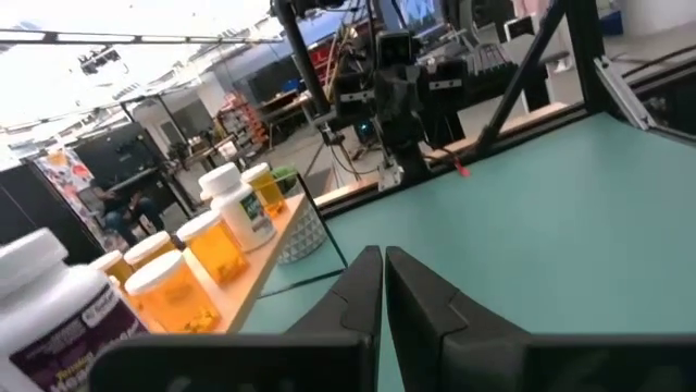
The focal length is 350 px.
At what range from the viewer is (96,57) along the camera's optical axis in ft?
12.402

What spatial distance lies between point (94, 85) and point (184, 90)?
0.907m

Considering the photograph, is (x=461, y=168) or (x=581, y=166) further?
(x=461, y=168)

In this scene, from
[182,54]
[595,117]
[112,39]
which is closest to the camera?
[595,117]

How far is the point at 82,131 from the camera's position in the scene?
12.614 ft

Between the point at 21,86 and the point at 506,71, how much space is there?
4.680 metres

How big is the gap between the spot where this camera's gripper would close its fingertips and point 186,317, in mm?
227

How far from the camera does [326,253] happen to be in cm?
63.4

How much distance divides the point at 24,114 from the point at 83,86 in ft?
2.018

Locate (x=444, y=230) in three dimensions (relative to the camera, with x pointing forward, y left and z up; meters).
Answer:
(0.536, -0.142, -0.047)

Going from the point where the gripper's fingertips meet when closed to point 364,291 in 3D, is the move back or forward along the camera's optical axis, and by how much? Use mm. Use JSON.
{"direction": "back", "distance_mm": 37}

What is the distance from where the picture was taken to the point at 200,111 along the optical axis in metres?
4.213

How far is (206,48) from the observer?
414.8 centimetres

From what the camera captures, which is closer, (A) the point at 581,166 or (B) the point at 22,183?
(A) the point at 581,166

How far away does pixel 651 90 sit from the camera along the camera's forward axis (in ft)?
1.992

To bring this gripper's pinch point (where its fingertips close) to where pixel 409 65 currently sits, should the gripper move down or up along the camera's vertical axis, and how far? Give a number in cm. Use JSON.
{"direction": "up", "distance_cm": 20.5}

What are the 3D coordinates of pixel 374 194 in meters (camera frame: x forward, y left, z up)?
(0.747, -0.050, 0.010)

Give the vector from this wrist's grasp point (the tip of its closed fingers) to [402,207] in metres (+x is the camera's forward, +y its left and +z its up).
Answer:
(0.555, -0.087, 0.004)

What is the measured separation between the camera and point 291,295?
0.558 metres

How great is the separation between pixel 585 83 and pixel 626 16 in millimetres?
3868

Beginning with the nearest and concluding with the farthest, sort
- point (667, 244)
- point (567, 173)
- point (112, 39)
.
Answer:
point (667, 244), point (567, 173), point (112, 39)

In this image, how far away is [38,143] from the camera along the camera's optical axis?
370.3cm

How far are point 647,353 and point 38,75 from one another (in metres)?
5.029

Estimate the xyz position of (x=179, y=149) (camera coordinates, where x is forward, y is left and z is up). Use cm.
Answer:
(417.3, 203.7, 58.9)

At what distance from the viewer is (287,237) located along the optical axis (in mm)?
421

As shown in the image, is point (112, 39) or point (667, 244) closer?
point (667, 244)

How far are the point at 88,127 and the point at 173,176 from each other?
1109 mm
